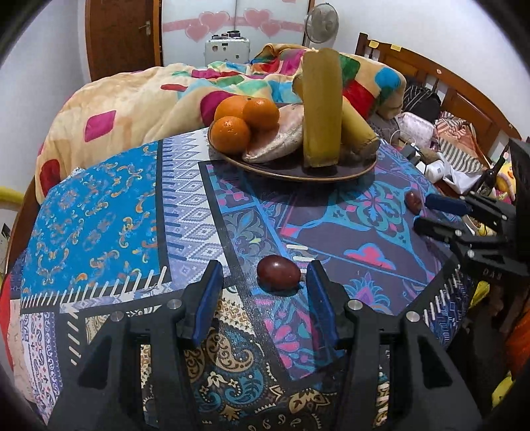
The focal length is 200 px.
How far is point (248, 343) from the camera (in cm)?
9.6
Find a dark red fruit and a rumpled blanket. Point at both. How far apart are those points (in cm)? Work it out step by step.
Dark red fruit: at (279, 273), depth ≈ 11.2 cm
Rumpled blanket: at (132, 99), depth ≈ 38.4 cm
Gap in the image plane ≈ 48.7 cm
Depth gap = 38.4 − 11.2 = 27.2 cm
Straight-line distance = √(gap in the image plane² + depth gap²) = √(48.7² + 27.2²) = 55.8 cm
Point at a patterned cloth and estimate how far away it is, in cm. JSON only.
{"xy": [99, 225], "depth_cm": 13.9}
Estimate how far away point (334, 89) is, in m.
0.14
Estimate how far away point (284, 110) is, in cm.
19.8
